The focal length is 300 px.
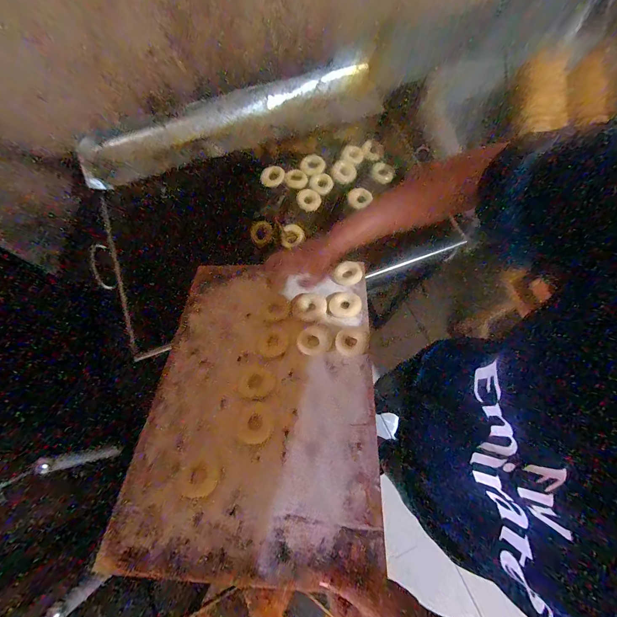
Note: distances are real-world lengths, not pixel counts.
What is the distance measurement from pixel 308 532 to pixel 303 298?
427 mm

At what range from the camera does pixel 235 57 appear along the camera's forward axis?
0.740 m

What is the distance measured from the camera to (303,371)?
60.0cm

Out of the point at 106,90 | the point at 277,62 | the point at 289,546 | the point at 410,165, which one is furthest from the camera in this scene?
the point at 410,165

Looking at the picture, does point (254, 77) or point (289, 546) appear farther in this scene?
point (254, 77)

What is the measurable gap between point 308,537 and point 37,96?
1.005 meters

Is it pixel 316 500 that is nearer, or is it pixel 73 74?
pixel 316 500

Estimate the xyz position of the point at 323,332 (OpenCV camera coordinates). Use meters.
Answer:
(0.032, 0.051, 0.637)

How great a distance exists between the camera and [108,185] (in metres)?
0.773

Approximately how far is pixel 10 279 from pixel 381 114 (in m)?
0.997

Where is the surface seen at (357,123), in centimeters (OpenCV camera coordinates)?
(14.7, -55.7, 91.5)

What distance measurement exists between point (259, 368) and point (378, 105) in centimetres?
82.1

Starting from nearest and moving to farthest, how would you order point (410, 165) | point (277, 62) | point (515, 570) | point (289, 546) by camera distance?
point (515, 570) < point (289, 546) < point (277, 62) < point (410, 165)

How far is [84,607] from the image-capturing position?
42.5 centimetres

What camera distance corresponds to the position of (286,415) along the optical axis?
0.556 metres

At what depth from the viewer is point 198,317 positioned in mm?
687

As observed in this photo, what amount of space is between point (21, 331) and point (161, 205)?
43.5 cm

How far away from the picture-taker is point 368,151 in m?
0.947

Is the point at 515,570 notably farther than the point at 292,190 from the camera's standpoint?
No

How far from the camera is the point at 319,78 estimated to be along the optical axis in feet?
2.861

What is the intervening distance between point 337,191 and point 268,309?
0.474 meters

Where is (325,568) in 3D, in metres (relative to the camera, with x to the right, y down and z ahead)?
(0.024, 0.360, 0.422)

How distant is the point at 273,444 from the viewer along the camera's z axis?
1.751 feet
